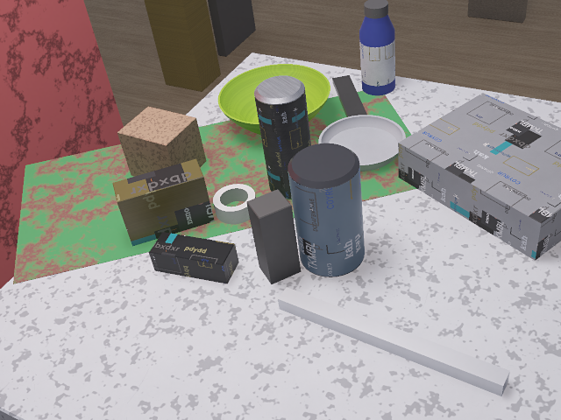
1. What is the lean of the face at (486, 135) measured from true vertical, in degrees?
Roughly 90°
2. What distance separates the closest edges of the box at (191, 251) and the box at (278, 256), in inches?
Roughly 0.9 inches
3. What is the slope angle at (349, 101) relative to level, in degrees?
Roughly 0°
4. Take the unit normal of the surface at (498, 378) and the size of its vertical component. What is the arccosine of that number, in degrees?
Roughly 1°
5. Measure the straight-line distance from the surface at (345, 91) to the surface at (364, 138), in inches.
Roughly 4.3 inches
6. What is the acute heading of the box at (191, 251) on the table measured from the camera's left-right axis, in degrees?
Roughly 19°
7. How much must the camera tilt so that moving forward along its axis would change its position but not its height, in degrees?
Roughly 40°
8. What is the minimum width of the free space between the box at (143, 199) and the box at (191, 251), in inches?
Roughly 0.9 inches
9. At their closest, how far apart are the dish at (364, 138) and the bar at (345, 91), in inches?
Roughly 0.4 inches
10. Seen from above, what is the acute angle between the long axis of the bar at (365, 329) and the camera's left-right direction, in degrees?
Roughly 32°
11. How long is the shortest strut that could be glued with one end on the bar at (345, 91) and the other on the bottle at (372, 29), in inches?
Roughly 0.4 inches
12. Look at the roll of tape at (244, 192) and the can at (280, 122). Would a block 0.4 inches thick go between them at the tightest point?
Yes
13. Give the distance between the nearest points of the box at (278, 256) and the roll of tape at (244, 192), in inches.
Roughly 2.9 inches
